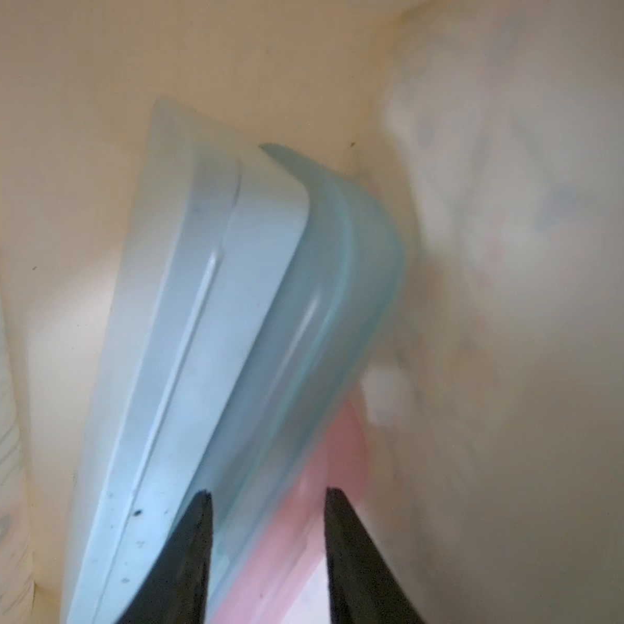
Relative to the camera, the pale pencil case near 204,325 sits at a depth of 89 mm.
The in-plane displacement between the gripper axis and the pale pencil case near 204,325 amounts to 17 mm left and 45 mm up.
